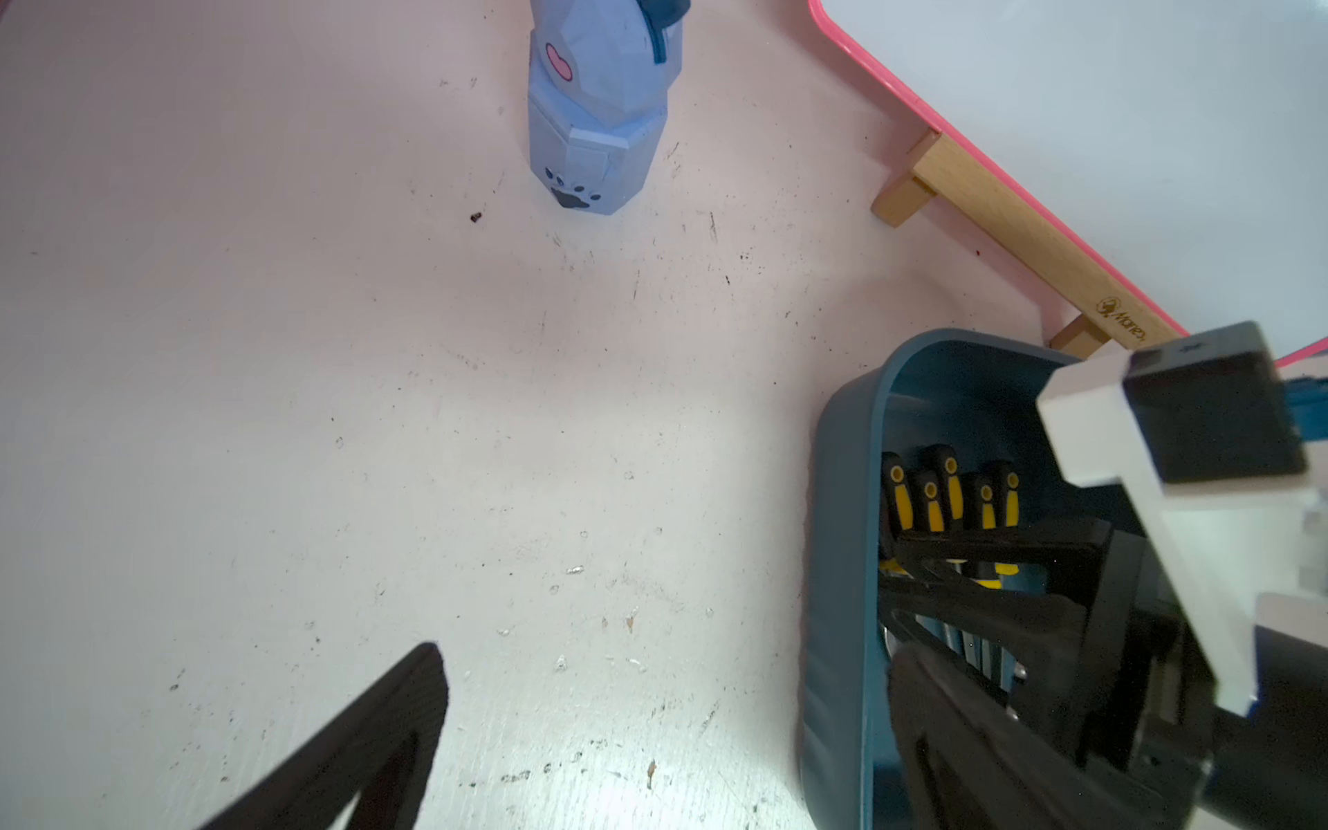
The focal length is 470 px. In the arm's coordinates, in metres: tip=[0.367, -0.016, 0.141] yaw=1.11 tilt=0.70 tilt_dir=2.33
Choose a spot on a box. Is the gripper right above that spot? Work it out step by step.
Box: pixel (841, 575)
Going straight down, the gripper lands at: (589, 578)
Gap right in the image ~ 0.109 m
Gap up in the image ~ 0.001 m
Image right, in the arm's axes = (cos(yaw), sin(yaw)) = (cos(1.11), sin(1.11)) = (0.445, 0.896)
Image up, in the arm's axes = (-sin(yaw), cos(yaw)) = (-0.896, 0.445)
Move = gap right * image right + gap up * image up = 0.109 * (0.445, 0.896) + 0.001 * (-0.896, 0.445) = (0.048, 0.098) m
Target = tip + move = (0.367, -0.016) + (0.048, 0.098) = (0.415, 0.082) m
Length of the move = sqrt(0.048**2 + 0.098**2) = 0.109 m
Lined up (within 0.02 m)? 0.109 >= 0.02, so no
